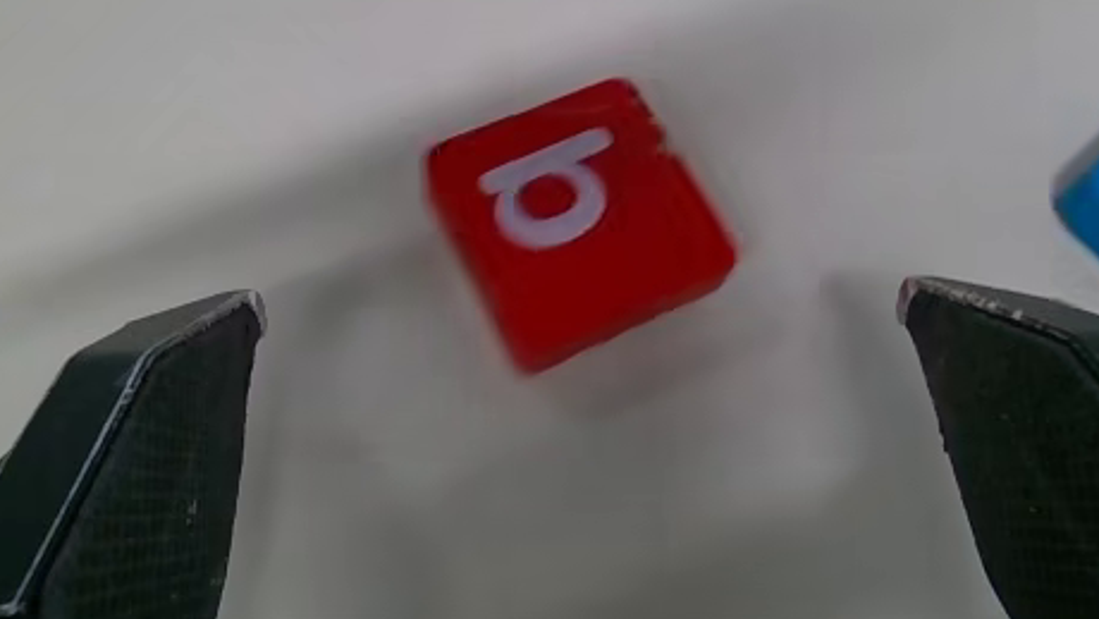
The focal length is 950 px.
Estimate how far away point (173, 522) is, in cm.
7.6
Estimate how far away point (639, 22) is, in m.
0.15
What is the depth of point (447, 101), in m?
0.14
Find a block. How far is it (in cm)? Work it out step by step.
Location: (579, 221)
Endpoints: (526, 112), (633, 326)
Size in pixels = √((633 - 526)² + (326 - 112)²) = 239 px
True size ≈ 3.2 cm
Depth = focal length × true size / size in pixels = 950 × 3.2 / 239 = 12.7 cm
